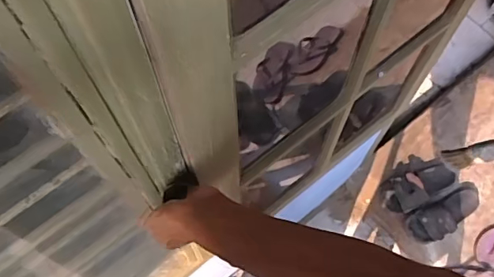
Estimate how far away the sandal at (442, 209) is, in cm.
154.7
